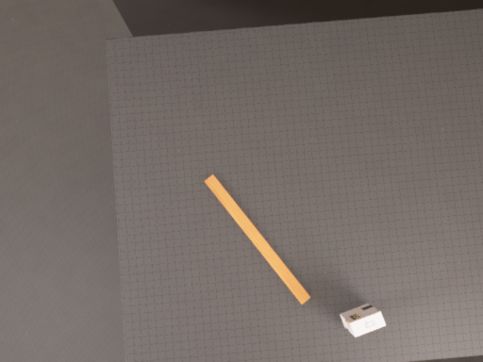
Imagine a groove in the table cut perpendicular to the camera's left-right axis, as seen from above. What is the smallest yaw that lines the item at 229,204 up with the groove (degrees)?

around 41 degrees

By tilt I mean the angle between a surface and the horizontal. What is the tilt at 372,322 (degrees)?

around 0 degrees

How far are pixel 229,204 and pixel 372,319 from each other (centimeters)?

around 30 cm

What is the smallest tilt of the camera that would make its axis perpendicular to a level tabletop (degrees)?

around 5 degrees

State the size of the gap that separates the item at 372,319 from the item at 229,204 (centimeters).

around 6 cm

